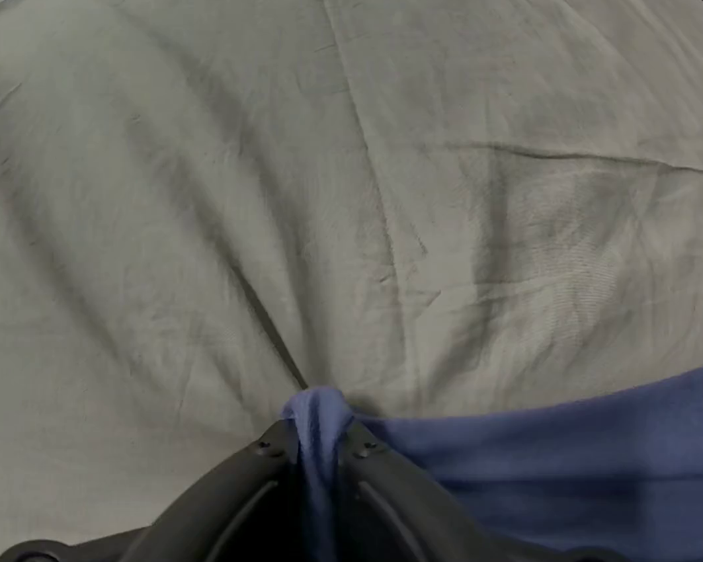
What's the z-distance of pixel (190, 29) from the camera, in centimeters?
about 17.1 cm
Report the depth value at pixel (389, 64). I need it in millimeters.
about 158 mm
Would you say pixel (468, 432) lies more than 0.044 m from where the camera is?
yes
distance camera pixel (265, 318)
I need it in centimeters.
about 10.2 cm
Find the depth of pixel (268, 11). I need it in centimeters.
about 18.1 cm
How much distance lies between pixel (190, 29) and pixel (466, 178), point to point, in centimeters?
about 17.7 cm
